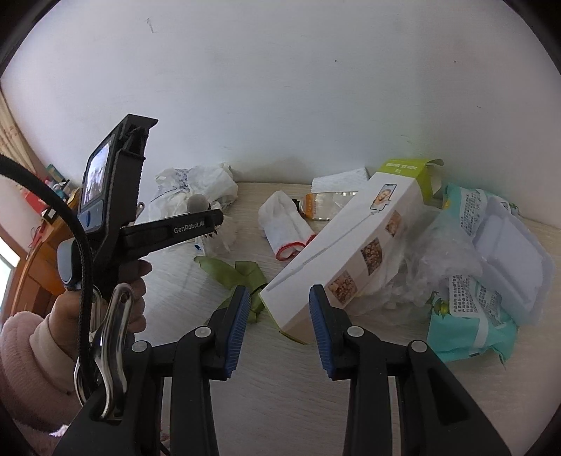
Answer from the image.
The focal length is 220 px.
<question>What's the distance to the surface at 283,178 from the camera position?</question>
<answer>Around 32.5 cm.</answer>
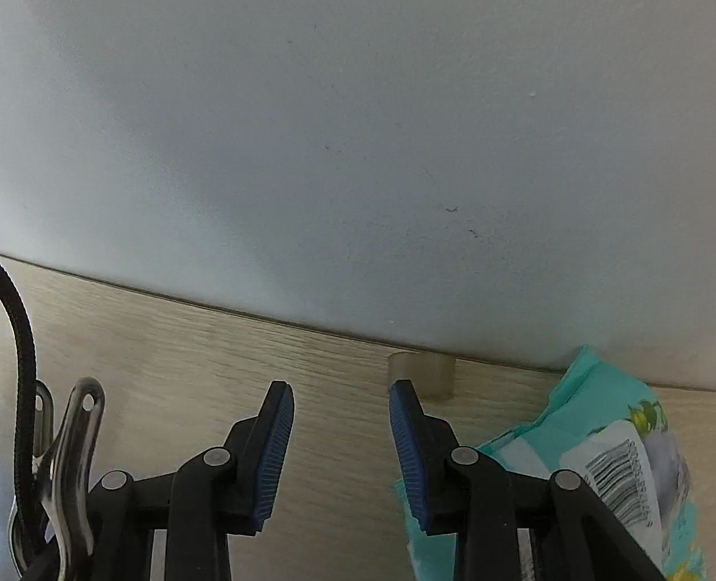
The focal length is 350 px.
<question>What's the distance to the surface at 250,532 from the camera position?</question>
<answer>Around 6.7 cm.</answer>
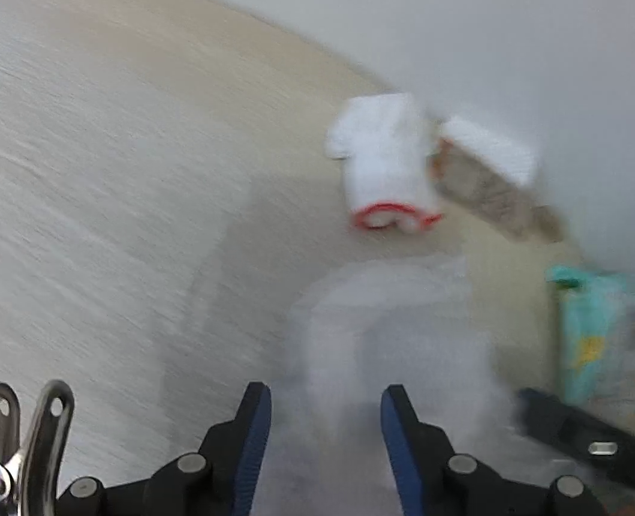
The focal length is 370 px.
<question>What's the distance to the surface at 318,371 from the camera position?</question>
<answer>Around 15.7 cm.</answer>
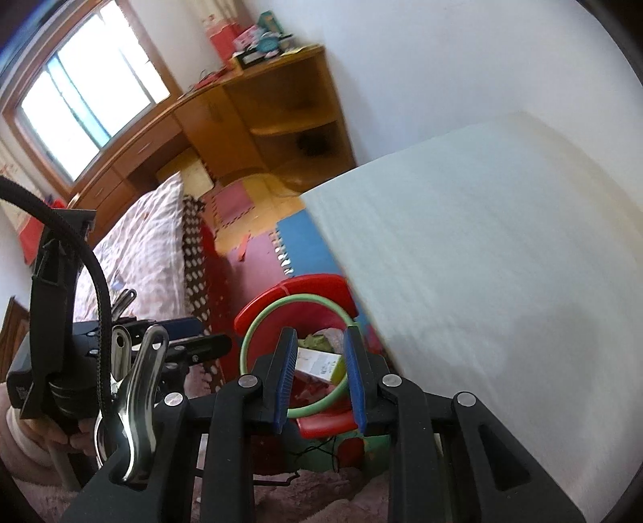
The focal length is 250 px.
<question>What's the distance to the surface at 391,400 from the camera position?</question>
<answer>Around 7.4 cm.</answer>
